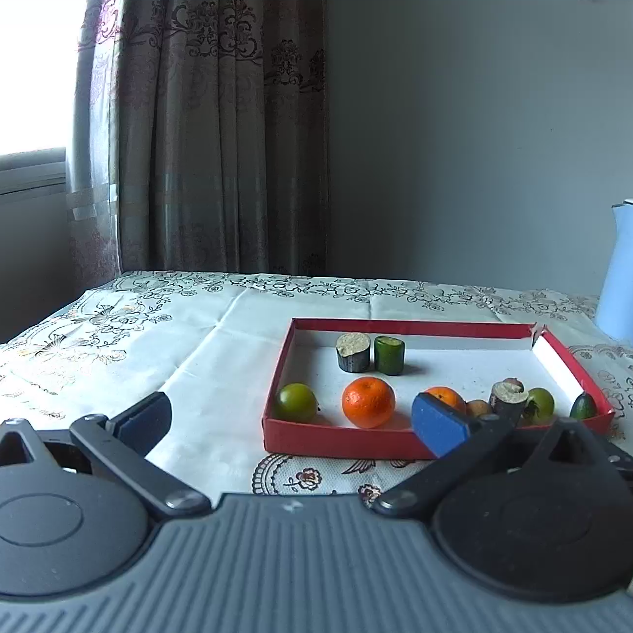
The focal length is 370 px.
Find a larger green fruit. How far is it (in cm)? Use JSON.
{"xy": [296, 402], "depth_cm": 28.0}
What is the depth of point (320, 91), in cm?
118.5
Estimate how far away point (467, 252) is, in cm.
108.7
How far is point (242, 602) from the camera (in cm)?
3.7
